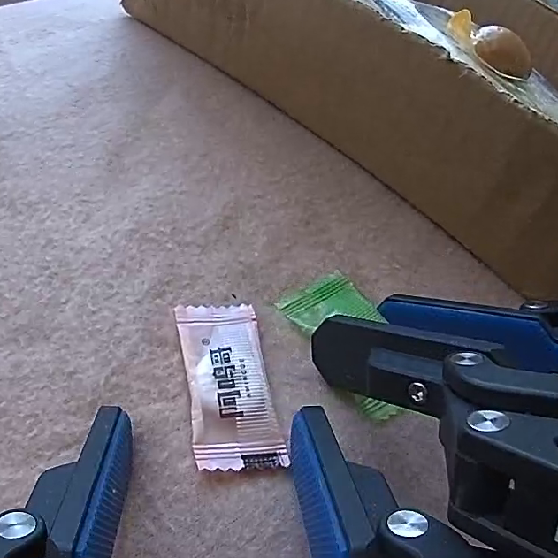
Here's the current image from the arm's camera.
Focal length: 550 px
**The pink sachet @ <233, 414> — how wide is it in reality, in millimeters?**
19

